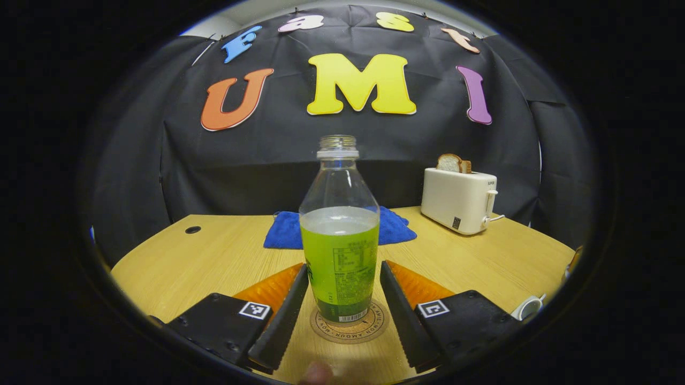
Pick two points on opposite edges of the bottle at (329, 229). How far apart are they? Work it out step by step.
Physical size ≈ 5.0 cm
Endpoints: (301, 229), (378, 229)
Size in the image = 378 − 301 = 77 px
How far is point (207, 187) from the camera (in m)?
0.441
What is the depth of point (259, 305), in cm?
6.6
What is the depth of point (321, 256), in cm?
10.0
